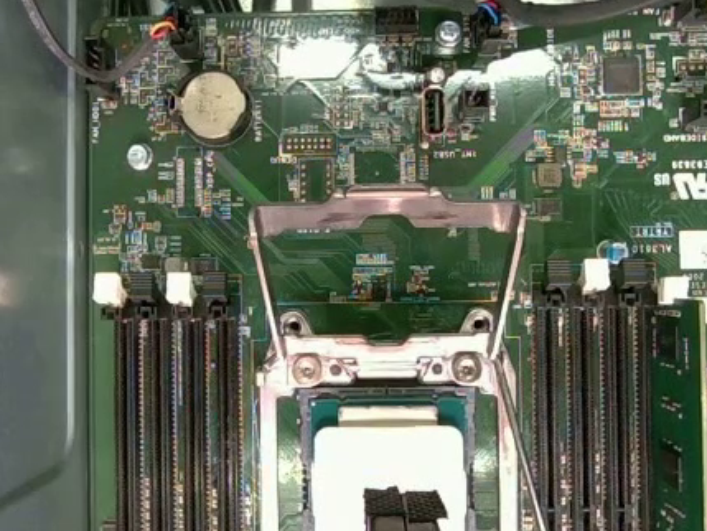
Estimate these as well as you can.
- Quick one: depth of the cpu cover at (388,206)?
A. 11 cm B. 19 cm C. 34 cm
- B.
- From where this photo was taken, how far away is point (491,520)?
A. 36 cm B. 19 cm
- B.
- how far away is point (53,169) from the camera in this shot
A. 29 cm B. 12 cm C. 18 cm D. 46 cm
- C.
- Distance between the cpu cover at (388,206) and point (53,169) please
A. 10 cm B. 26 cm C. 16 cm
- A.
- Quick one: depth of point (70,363)?
A. 90 cm B. 42 cm C. 19 cm
- C.
- Would you say point (200,149) sits under 43 cm away from the camera?
A. Yes B. No
- A.
